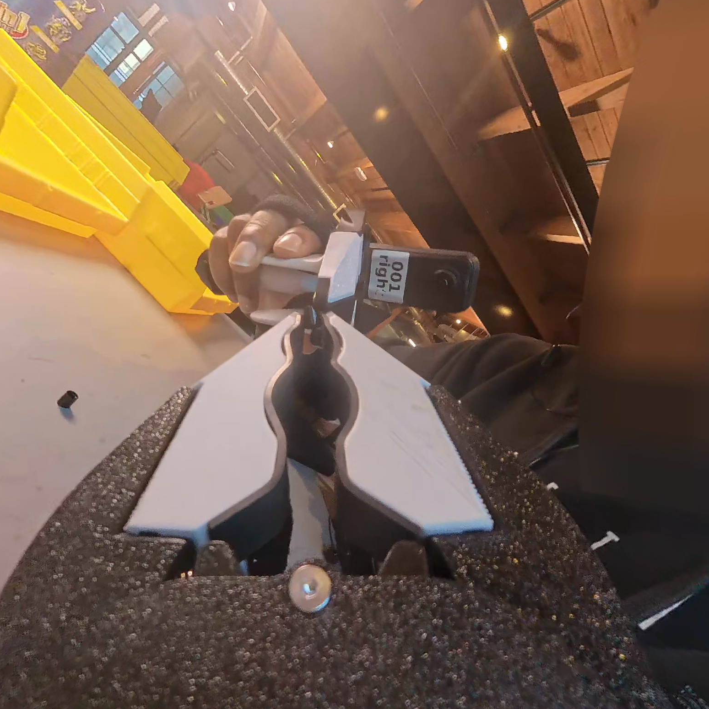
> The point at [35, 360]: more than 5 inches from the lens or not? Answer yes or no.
Yes
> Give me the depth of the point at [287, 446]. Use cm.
44.0 centimeters
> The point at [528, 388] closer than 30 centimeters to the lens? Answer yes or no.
No
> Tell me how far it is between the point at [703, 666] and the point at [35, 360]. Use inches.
15.8 inches
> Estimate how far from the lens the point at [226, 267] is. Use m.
0.241 meters
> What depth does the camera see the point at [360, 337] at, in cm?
11.8 centimeters
